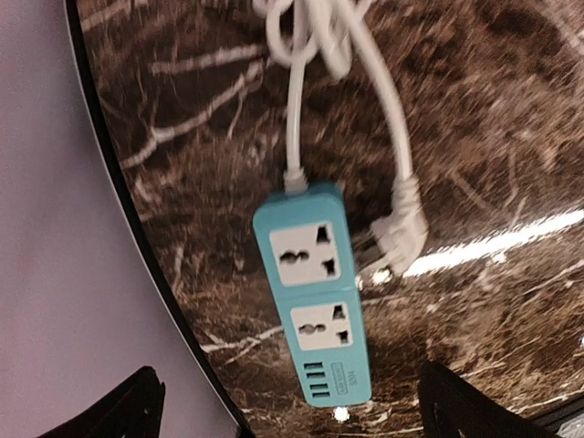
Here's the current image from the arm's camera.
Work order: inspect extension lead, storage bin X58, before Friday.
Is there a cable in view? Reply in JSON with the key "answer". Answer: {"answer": "yes"}
Quick one: depth of the white plug seen at (398, 239)? Use a full sentence. Answer: The z-distance from the camera to the white plug seen at (398, 239) is 16.0 centimeters.
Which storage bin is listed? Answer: Bin X58
What depth does the camera see the teal power strip seen at (312, 292) at? Use a full sentence. Answer: From where the picture was taken, the teal power strip seen at (312, 292) is about 17.6 centimeters away.
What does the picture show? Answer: A power strip with its cord and plug lies on a brown marbled surface, with dark gripper fingers at the bottom edge.
Is the surface at (219, 265) less than 10 centimeters out from the lens? Answer: no
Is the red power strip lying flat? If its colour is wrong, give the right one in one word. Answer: Blue
